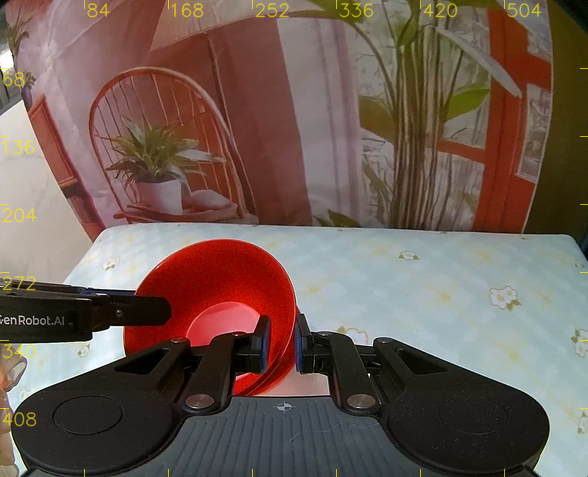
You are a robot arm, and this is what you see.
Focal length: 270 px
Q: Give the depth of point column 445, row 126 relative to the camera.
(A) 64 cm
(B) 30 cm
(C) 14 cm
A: (B) 30 cm
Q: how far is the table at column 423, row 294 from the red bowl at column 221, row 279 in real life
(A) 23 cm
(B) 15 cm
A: (A) 23 cm
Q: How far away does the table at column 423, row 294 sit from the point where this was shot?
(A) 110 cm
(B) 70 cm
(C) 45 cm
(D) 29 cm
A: (D) 29 cm
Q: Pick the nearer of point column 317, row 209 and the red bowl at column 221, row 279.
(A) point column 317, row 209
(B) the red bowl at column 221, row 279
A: (B) the red bowl at column 221, row 279
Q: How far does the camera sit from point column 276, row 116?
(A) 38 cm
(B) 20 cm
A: (A) 38 cm
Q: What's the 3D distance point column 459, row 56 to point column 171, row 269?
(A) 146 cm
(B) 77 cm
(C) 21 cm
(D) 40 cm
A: (D) 40 cm
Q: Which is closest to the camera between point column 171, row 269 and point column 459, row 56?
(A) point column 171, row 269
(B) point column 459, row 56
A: (A) point column 171, row 269
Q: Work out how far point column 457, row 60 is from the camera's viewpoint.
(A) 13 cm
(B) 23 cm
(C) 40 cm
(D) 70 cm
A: (B) 23 cm
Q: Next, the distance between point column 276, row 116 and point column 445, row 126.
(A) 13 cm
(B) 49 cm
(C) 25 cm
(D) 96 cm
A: (C) 25 cm
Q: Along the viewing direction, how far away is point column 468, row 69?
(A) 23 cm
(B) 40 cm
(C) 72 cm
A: (A) 23 cm
